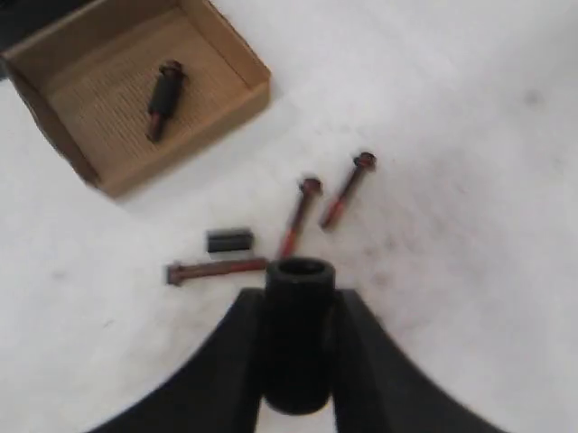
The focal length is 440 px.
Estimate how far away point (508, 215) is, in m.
0.384
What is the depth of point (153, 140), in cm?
35.5
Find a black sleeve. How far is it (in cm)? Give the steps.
Pixel: (298, 335)
Endpoints: (293, 414), (301, 258)
Size in pixels = sqrt((301 - 293)**2 + (414 - 258)**2) = 156 px
Real size ~ 3.7 cm
Depth = focal length * real size / size in pixels = 440 * 3.7 / 156 = 10.4 cm
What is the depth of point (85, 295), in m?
0.327
